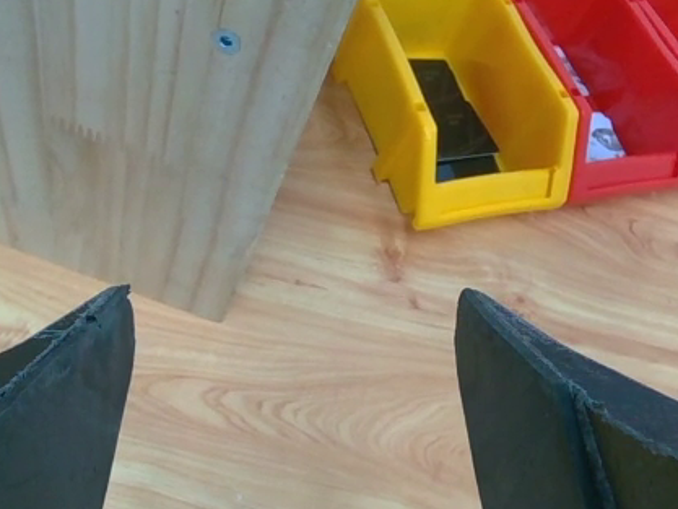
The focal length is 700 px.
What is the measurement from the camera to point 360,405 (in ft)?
1.335

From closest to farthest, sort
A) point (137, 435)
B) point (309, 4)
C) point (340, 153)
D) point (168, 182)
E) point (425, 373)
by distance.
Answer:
1. point (309, 4)
2. point (168, 182)
3. point (137, 435)
4. point (425, 373)
5. point (340, 153)

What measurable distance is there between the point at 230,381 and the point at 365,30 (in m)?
0.249

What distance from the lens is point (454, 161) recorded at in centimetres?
51.2

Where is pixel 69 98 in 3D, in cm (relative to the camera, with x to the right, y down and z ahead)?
(-10.7, -6.2, 27.0)

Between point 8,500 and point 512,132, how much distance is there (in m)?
0.479

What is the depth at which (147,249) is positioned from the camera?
35.5 cm

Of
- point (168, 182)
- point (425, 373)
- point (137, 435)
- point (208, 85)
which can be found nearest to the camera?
point (208, 85)

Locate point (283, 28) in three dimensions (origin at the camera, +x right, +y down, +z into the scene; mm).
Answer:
(-18, -72, 220)

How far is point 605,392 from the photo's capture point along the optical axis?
94 mm

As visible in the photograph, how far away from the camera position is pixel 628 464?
75 mm

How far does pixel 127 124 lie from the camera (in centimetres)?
27.6

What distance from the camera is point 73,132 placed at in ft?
0.944

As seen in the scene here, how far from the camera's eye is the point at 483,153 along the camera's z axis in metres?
0.521

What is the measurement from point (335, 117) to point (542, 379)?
0.427 meters

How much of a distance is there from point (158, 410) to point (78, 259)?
0.094 m

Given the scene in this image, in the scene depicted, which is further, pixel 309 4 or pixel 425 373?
pixel 425 373

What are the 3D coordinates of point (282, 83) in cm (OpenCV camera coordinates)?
(-2.0, -5.9, 24.0)

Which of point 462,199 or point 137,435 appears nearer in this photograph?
point 137,435

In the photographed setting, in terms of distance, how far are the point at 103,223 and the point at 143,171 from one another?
0.059 m

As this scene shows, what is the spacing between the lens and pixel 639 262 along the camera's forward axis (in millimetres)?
529

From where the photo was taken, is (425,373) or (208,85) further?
(425,373)

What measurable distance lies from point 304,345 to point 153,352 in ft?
0.286
